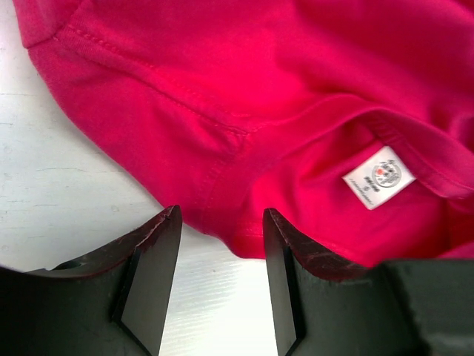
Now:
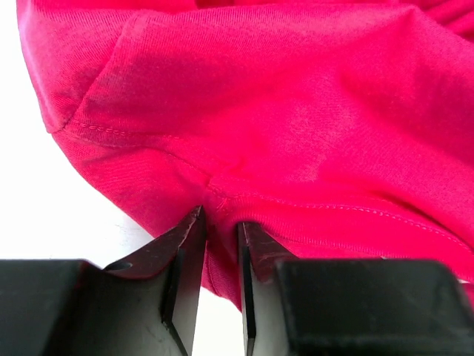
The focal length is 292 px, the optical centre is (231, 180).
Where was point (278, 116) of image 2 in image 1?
[253, 44]
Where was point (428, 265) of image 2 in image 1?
on the gripper
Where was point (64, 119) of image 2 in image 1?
[61, 22]
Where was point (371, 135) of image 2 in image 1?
[326, 60]
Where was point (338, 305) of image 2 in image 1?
on the gripper
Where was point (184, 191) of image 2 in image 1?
[166, 122]
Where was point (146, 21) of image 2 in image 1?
out of view
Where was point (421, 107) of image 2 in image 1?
[362, 33]
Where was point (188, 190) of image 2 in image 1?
[171, 120]
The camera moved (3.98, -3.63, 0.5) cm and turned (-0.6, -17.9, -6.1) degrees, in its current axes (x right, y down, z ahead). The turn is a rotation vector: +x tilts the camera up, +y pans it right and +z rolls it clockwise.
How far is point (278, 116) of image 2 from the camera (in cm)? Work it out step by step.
Same point in image 1: (253, 44)
Lens distortion: small
With the camera's turn undone = (253, 44) rotated by (0.6, 17.9, 6.1) degrees = (367, 37)
Shift in x = 367 - 278 = 89 px
Pixels from centre = 367 - 231 = 136 px
Depth = (focal length * move right - pixels from centre * move ahead) / shift = (292 * 3.98 - 136 * 0.5) / 89 = (1162.16 - 68) / 89 = 1094.16 / 89 = 12.3 cm
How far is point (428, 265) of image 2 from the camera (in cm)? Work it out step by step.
Same point in image 1: it moves with the camera, so can't triangulate
Depth ~ 3.4 cm
